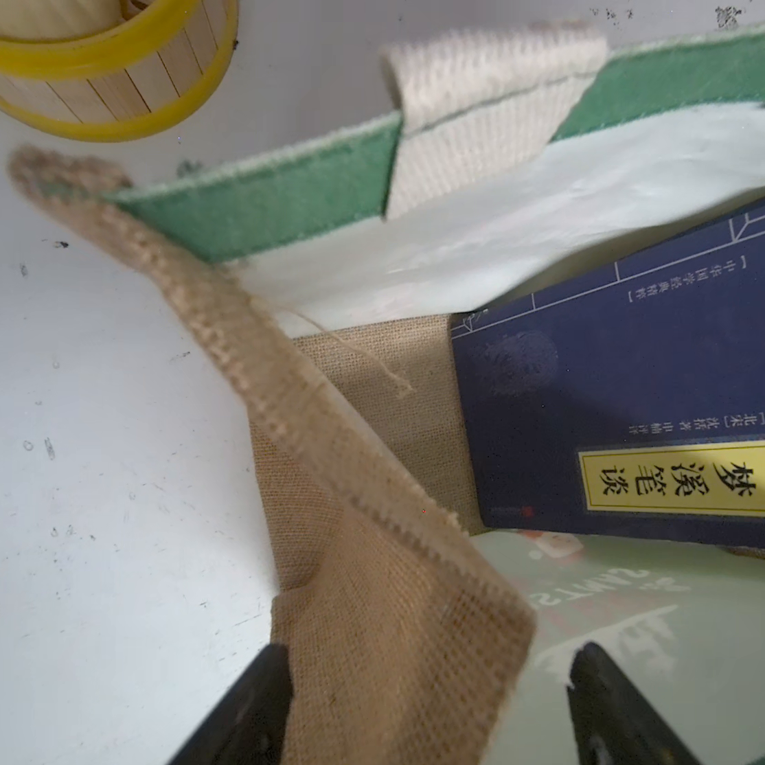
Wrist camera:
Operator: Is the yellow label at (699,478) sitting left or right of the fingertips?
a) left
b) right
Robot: b)
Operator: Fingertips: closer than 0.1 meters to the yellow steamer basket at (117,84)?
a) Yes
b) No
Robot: b)
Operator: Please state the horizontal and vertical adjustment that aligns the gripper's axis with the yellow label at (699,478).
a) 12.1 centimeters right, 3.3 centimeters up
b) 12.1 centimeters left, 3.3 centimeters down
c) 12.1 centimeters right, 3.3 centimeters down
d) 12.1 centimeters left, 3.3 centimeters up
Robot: c)
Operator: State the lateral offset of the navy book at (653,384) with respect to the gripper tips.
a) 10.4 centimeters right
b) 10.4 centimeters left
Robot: a)
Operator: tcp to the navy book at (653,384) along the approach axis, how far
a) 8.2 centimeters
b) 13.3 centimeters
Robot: b)
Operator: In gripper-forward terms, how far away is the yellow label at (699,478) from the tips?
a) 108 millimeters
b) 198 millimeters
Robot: a)
